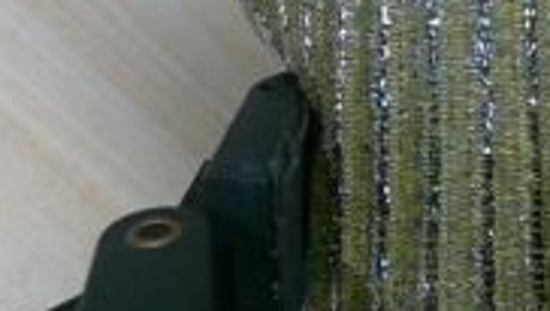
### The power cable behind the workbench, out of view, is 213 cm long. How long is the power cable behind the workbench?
213 cm

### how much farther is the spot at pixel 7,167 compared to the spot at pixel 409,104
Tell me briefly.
Roughly 95 mm.

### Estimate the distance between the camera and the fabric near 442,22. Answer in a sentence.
I'd say 72 mm.

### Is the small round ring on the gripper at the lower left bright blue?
No, it's brass-coloured.

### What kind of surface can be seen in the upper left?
A pale, wood-look surface

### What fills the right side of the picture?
It is a piece of olive-green striped fabric with shiny silver threads.

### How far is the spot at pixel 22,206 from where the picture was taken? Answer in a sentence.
That's 171 mm.

